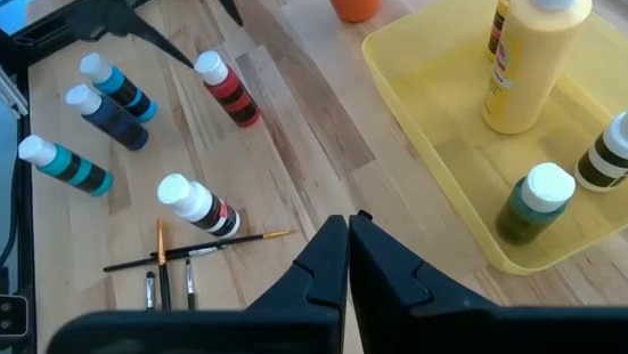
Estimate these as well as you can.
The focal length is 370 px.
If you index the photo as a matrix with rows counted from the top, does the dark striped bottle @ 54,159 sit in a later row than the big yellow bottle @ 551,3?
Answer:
yes
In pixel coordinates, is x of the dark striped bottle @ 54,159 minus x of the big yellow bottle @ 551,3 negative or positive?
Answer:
negative
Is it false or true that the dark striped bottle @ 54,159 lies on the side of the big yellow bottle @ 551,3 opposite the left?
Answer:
false
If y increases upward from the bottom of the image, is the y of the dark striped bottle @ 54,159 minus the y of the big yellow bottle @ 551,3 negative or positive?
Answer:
negative
